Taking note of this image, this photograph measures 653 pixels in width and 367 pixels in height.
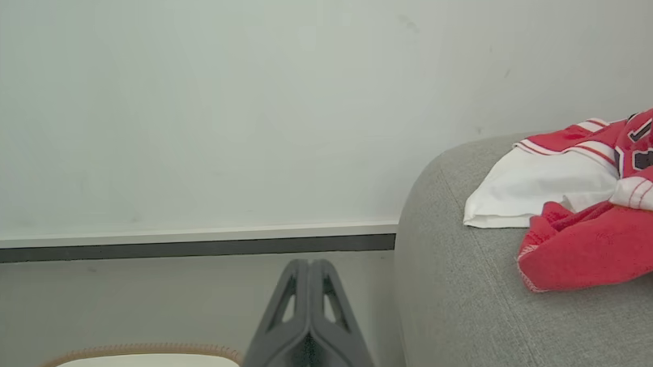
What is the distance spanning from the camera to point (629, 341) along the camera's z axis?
20.9 centimetres

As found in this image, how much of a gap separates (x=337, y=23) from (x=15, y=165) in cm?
67.3

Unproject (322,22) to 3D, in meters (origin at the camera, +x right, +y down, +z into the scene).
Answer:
(-0.008, -0.242, 0.642)

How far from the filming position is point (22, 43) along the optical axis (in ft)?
2.173

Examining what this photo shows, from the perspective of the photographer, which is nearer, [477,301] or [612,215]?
[612,215]

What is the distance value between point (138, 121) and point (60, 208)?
0.943ft

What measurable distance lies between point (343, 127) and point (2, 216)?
0.761 meters

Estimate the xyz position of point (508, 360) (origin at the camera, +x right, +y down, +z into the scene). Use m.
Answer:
(0.116, 0.112, 0.240)

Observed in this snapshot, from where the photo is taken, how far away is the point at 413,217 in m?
0.455

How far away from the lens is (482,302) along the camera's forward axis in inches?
11.20

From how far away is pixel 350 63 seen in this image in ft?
2.193

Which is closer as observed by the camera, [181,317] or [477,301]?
[477,301]

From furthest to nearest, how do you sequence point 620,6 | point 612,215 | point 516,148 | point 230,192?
point 230,192, point 620,6, point 516,148, point 612,215

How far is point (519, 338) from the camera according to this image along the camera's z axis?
0.798ft

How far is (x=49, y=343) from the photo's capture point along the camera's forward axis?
0.657 metres

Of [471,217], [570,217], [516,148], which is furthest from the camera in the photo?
[516,148]

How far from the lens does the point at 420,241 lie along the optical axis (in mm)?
414

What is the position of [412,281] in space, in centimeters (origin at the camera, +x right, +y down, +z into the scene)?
(9.1, 10.4, 41.5)

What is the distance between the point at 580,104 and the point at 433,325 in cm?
54.4

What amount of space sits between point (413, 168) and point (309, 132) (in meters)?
0.202

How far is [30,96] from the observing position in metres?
0.702

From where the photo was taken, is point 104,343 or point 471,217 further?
point 104,343

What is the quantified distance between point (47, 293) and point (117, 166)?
0.315 metres
